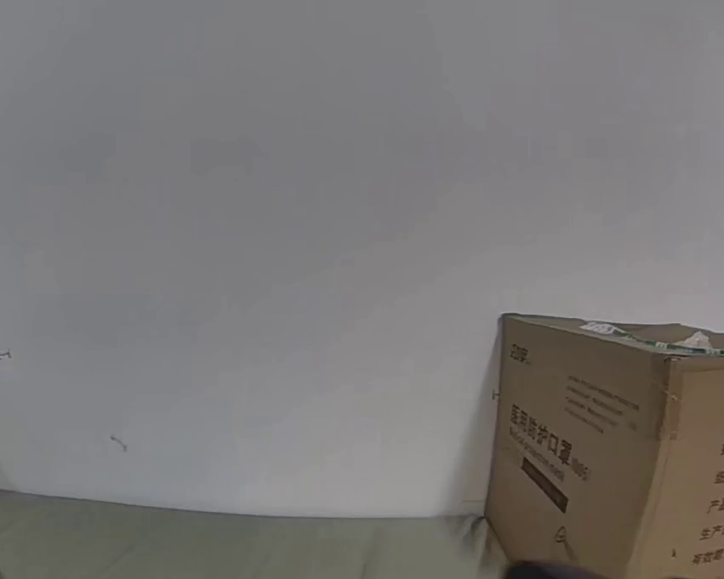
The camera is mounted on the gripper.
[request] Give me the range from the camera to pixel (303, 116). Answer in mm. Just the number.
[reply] 1085
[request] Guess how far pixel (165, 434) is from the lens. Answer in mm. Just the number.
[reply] 1058
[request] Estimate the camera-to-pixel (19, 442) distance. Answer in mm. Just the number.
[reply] 1012
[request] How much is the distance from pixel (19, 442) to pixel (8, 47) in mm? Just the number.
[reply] 1127
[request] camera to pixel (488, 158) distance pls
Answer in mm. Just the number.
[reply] 1126
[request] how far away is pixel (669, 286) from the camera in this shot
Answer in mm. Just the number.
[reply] 1166
